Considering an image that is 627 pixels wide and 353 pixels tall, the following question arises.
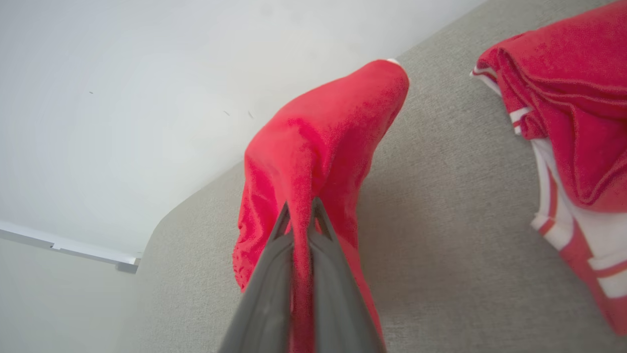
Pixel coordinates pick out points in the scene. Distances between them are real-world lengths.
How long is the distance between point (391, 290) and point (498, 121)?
0.146 m

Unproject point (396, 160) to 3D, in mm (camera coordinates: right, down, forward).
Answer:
(77, -14, 229)

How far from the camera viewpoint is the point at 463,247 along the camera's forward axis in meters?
0.151

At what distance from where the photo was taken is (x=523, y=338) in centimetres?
11.1

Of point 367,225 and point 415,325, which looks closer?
point 415,325

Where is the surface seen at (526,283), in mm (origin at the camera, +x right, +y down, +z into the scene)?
(112, 56, 121)

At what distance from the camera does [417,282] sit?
15.9 centimetres

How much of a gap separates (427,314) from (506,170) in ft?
0.347

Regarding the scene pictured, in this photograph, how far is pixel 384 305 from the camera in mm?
167

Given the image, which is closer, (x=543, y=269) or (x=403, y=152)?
(x=543, y=269)

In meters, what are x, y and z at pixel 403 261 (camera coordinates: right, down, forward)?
(0.065, 0.062, 0.173)

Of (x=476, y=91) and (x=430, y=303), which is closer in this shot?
(x=430, y=303)

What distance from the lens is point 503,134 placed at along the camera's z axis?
0.172 m

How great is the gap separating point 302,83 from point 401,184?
0.956 ft

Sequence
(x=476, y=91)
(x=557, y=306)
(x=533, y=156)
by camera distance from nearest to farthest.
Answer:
(x=557, y=306)
(x=533, y=156)
(x=476, y=91)

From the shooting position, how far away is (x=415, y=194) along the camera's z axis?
19.5cm

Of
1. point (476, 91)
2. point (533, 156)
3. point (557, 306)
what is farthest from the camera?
point (476, 91)

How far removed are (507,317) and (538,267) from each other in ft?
0.100

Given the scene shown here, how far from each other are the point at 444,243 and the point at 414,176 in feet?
0.210

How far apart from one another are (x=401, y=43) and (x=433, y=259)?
0.332 meters

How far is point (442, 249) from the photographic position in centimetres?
15.9

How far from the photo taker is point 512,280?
0.125 m

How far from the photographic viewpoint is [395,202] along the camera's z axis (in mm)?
205
